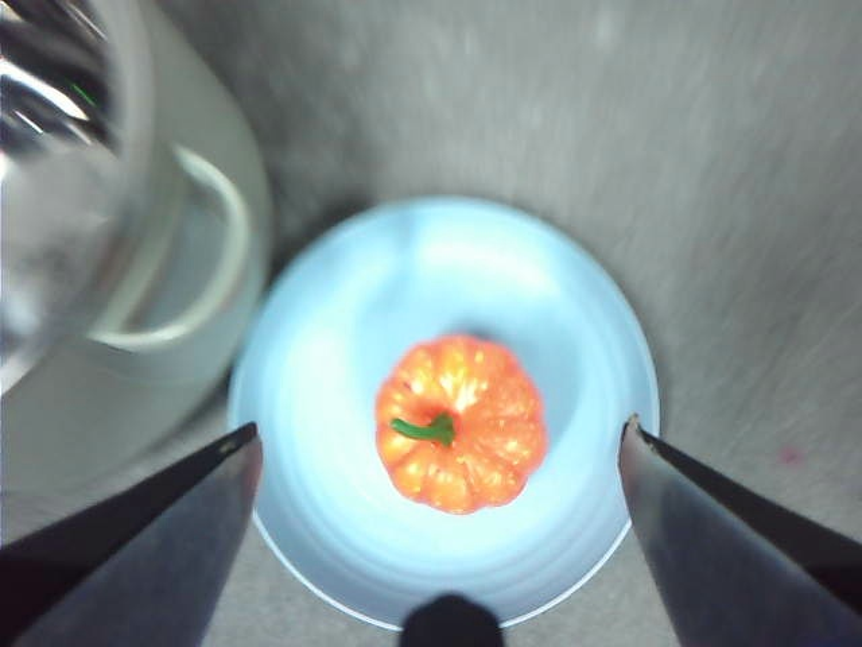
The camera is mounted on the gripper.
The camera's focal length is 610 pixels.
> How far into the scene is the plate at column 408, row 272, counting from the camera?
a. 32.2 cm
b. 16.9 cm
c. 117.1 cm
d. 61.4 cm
a. 32.2 cm
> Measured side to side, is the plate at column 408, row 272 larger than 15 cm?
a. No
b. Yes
b. Yes
